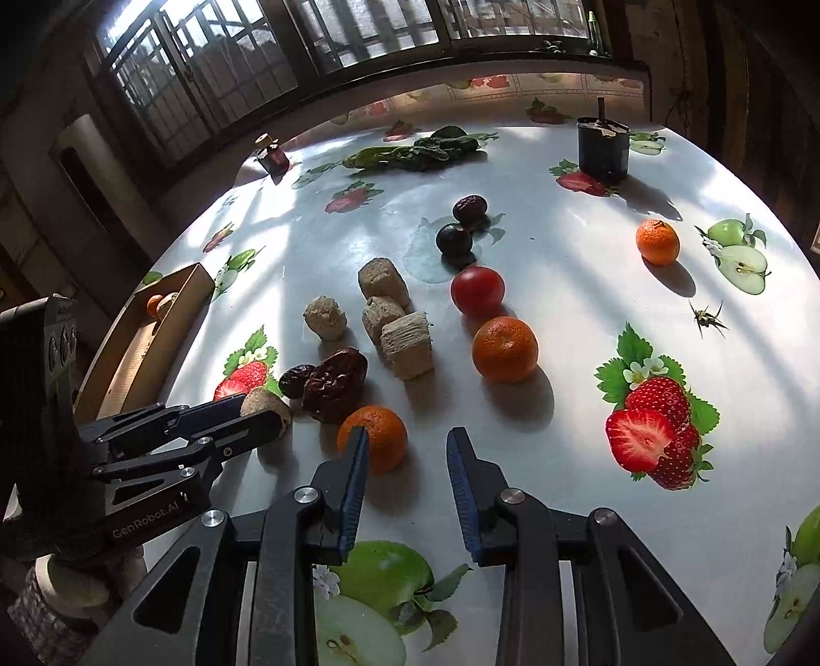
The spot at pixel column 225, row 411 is 2.1 centimetres above the table.
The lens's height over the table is 14.5 centimetres.
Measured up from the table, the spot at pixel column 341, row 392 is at 1.9 centimetres.
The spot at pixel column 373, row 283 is 2.8 centimetres above the table.
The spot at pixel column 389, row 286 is 2.2 centimetres above the table.
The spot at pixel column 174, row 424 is 4.4 centimetres above the table.
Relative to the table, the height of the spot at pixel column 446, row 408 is 0.0 centimetres.
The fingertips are 2.4 centimetres off the table.
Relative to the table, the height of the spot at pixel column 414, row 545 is 0.0 centimetres.
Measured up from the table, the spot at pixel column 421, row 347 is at 2.3 centimetres.
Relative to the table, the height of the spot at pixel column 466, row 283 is 2.3 centimetres.
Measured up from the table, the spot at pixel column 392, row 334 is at 2.7 centimetres.
